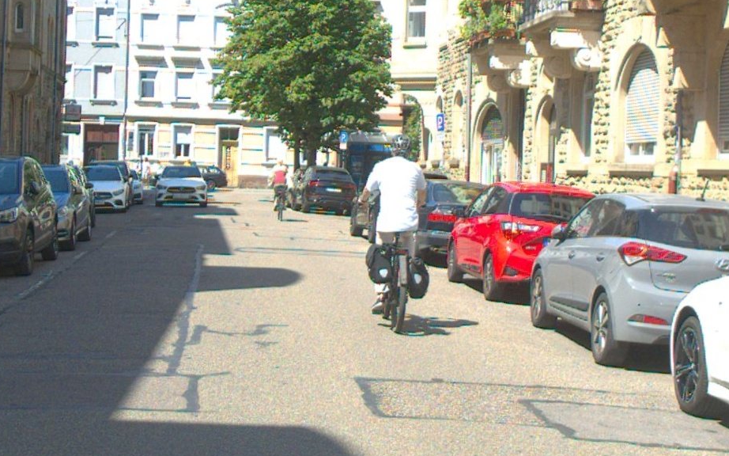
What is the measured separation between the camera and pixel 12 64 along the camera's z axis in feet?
148

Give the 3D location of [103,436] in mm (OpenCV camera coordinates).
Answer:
(-1448, 1105, 7066)

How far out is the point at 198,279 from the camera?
17106 mm

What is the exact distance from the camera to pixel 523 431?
7.87 m

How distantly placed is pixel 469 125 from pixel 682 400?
95.4 feet

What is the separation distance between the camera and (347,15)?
54958 mm

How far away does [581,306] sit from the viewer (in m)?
12.2

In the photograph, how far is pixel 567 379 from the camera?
32.7ft

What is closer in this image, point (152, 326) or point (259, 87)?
point (152, 326)

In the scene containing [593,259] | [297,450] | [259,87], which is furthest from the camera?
[259,87]

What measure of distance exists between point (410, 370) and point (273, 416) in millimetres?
2360

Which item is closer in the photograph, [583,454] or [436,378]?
[583,454]

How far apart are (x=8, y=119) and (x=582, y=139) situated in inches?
979

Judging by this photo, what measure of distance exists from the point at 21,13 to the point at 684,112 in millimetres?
31896

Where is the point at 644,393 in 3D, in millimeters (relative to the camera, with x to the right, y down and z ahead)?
(2101, 1178, 9903)

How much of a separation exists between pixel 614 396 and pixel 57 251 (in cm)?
1227

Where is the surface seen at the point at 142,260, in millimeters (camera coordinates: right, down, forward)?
(-3503, 492, 20049)

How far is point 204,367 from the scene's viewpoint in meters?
9.87

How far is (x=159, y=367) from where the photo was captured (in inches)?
384

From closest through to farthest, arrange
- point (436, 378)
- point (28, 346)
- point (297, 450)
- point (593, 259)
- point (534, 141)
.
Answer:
point (297, 450)
point (436, 378)
point (28, 346)
point (593, 259)
point (534, 141)

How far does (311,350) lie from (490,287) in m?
6.14

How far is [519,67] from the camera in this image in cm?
3146

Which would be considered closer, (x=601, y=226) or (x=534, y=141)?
(x=601, y=226)
